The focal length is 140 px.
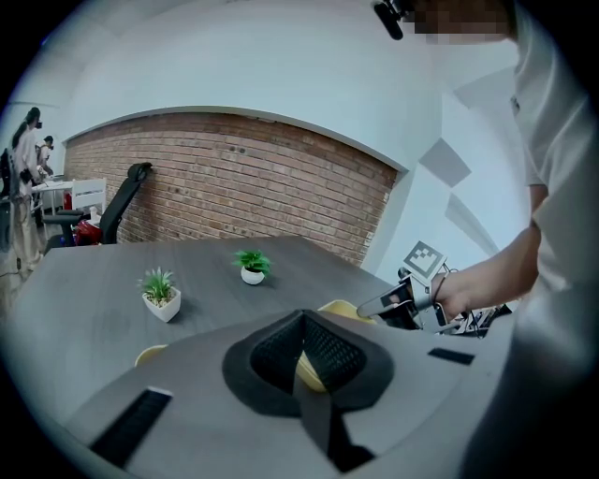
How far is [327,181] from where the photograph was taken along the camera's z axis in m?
0.88

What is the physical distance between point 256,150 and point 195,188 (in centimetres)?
51.6

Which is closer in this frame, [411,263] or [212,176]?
[411,263]

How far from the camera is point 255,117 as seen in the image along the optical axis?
718 millimetres

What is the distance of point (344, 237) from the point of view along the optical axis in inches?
39.33

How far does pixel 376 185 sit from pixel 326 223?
1.497 feet

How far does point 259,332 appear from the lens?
6.8cm

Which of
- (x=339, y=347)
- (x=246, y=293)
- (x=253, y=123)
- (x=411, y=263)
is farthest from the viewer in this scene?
(x=253, y=123)

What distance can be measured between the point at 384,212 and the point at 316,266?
0.73 m

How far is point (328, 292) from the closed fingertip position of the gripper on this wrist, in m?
0.35

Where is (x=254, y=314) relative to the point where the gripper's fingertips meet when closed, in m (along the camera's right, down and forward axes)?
(-0.102, 0.102, 0.159)

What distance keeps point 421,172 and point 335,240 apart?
2.453ft

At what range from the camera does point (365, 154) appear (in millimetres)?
822

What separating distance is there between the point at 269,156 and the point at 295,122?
26.5 centimetres

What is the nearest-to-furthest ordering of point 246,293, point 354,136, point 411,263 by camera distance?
point 411,263 < point 246,293 < point 354,136

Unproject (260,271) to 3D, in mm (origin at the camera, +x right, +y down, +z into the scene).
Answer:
(-97, 79, 347)

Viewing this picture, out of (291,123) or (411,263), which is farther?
(291,123)

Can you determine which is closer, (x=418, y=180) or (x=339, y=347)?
(x=339, y=347)

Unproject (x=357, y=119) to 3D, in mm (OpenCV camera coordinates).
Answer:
(343, -709, 637)

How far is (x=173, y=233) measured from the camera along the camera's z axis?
0.93 meters

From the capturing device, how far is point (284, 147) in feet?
2.62

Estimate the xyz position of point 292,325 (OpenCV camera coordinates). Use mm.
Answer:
(-4, 56, 85)

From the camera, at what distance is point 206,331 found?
7.65 inches

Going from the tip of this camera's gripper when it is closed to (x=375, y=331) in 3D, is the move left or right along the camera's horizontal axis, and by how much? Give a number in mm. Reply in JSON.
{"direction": "right", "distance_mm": 34}

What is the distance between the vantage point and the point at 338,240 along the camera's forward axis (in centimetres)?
100.5

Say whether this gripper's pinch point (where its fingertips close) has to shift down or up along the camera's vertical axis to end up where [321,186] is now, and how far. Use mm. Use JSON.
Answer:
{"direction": "up", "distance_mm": 408}

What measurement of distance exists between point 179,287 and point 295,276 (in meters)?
0.33
